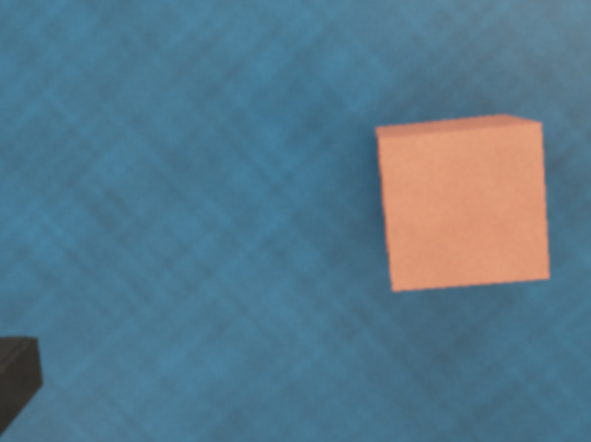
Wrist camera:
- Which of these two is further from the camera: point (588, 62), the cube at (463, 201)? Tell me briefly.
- Point (588, 62) is the more distant one.
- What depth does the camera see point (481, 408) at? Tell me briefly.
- 187mm.
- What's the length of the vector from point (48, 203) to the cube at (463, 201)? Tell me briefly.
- It comes to 122mm.
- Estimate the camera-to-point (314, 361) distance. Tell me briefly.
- About 189mm from the camera.
